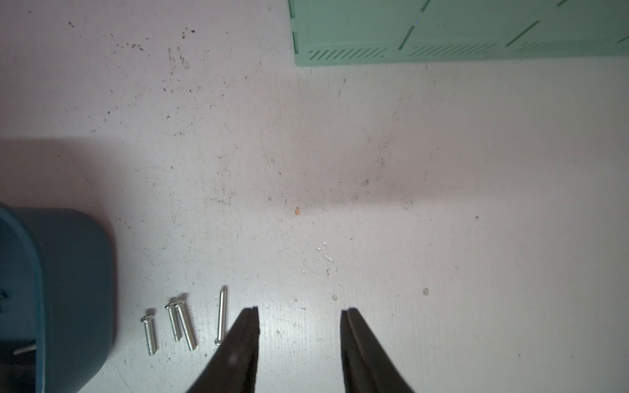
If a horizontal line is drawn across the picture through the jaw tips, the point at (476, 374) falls below it.
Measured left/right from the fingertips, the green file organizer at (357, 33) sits 4 cm to the right.
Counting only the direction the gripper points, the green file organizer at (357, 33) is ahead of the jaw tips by 13 cm.
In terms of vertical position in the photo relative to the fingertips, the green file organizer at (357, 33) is further up.
